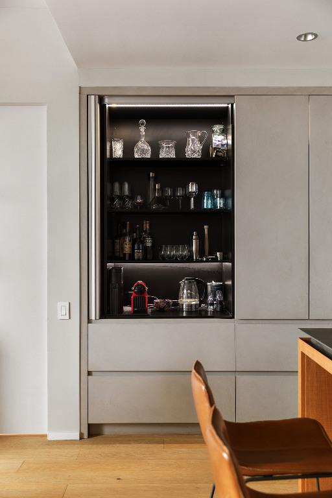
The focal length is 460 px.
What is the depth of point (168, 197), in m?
3.404
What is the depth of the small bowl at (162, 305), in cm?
335.4
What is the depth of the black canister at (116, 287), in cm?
323.0
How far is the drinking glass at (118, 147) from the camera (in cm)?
334.6
